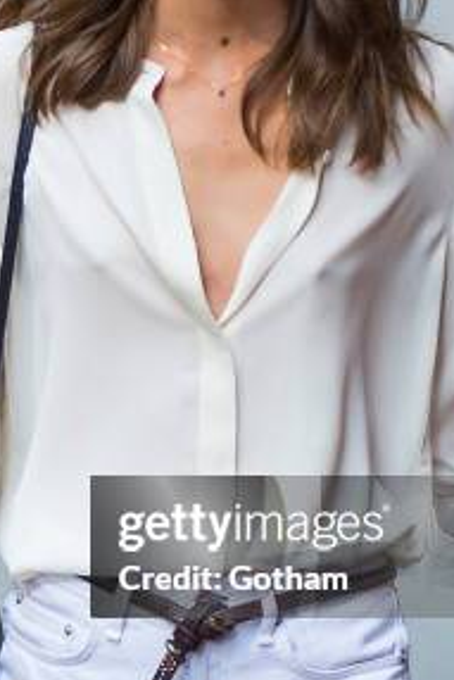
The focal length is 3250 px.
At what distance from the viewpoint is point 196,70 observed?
3.21 m

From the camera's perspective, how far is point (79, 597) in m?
3.09

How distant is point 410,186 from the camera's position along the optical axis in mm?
3180

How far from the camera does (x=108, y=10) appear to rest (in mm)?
3222

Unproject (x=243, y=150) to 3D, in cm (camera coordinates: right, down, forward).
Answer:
(2, -18, 316)

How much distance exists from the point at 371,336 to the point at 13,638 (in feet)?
1.50

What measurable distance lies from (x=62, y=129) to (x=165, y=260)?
182mm

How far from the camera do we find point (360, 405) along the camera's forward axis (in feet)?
10.4

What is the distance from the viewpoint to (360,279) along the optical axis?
3.15 metres

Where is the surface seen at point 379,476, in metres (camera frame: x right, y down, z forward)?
(0.15, 0.14, 3.21)

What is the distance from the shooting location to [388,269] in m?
3.19

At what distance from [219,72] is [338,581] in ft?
1.70

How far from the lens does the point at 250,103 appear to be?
125 inches

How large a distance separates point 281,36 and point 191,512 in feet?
1.63

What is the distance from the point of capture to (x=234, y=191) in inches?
124

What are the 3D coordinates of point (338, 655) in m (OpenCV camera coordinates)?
(0.11, 0.30, 3.09)

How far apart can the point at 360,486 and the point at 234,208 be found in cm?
30

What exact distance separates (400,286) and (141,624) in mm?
431
